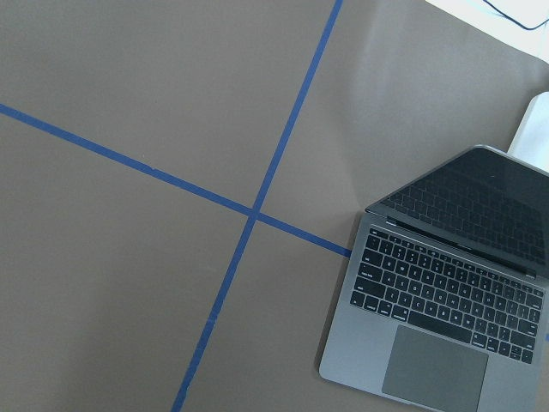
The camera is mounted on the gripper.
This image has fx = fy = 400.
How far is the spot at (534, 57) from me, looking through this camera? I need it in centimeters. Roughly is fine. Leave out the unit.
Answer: 62
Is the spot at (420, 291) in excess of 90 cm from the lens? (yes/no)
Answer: no
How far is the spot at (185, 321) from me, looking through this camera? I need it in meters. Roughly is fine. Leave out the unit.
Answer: 0.47
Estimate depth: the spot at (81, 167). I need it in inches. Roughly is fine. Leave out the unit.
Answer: 18
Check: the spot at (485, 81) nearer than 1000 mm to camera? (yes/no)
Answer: yes
